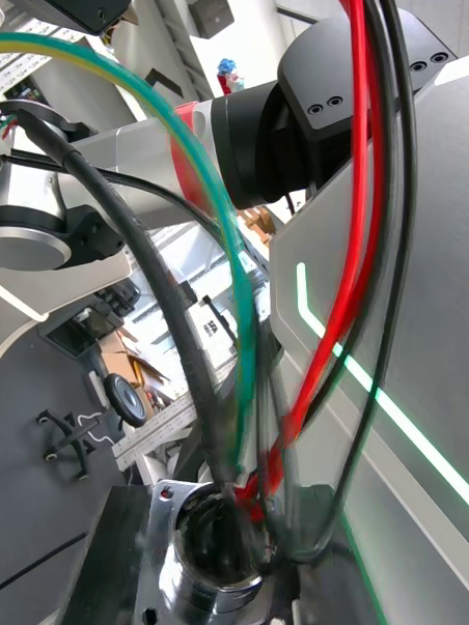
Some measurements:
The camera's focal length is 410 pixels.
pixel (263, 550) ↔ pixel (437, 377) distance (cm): 7.3
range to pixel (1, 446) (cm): 225.7
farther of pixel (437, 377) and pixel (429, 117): pixel (429, 117)
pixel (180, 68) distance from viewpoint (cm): 269.2
